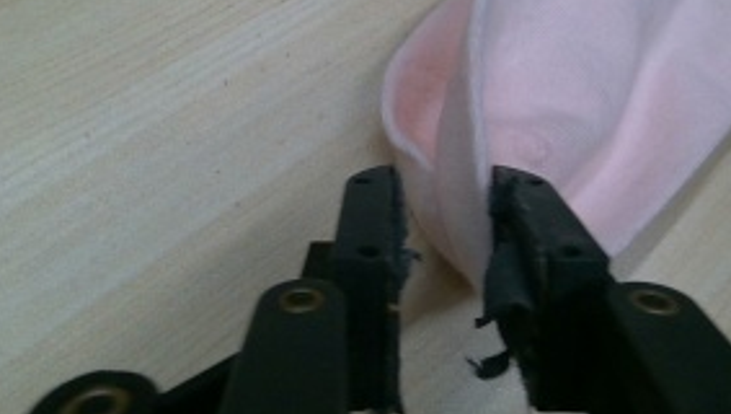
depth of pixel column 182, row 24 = 144 mm.
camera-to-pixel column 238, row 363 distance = 62 mm.
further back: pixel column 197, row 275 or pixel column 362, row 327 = Pixel column 197, row 275.
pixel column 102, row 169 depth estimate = 131 mm.
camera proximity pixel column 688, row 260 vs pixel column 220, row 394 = Pixel column 220, row 394.
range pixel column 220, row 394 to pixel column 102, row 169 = 82 mm.
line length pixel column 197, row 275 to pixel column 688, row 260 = 124 mm.
